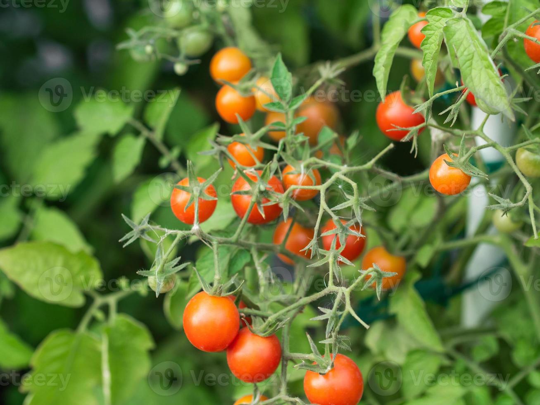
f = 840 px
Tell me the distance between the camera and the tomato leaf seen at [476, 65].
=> 12.4 in
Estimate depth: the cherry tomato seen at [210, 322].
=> 13.7 in
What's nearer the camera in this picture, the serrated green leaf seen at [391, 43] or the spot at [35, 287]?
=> the serrated green leaf seen at [391, 43]
